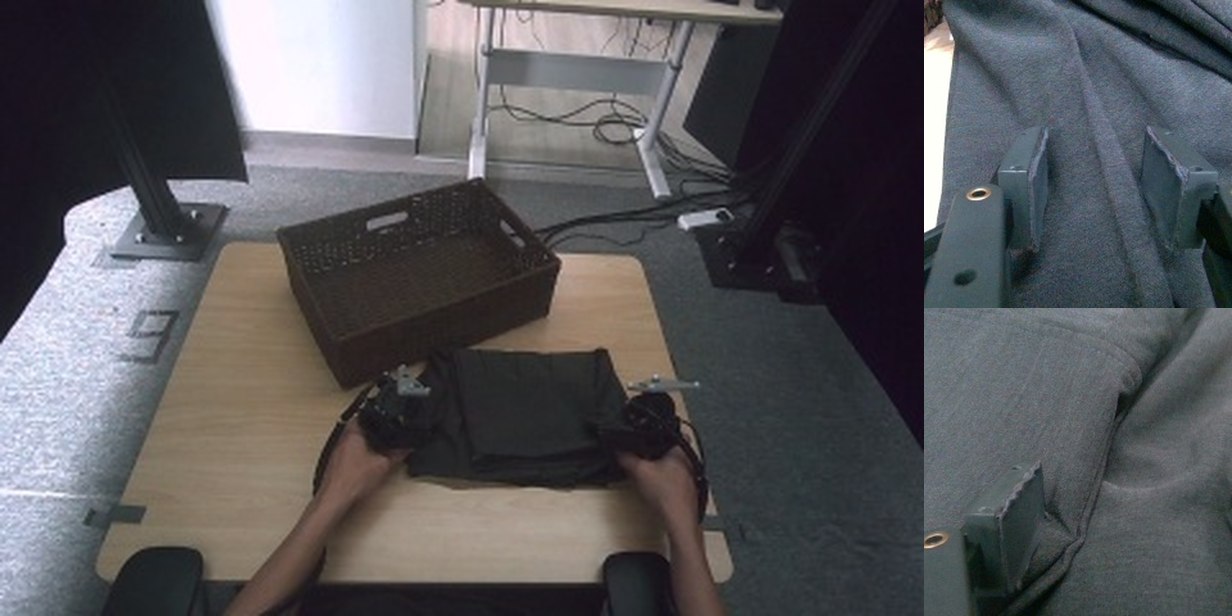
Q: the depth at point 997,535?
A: 66 millimeters
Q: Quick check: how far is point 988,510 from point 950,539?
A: 10 millimeters
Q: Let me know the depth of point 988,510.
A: 67 millimeters
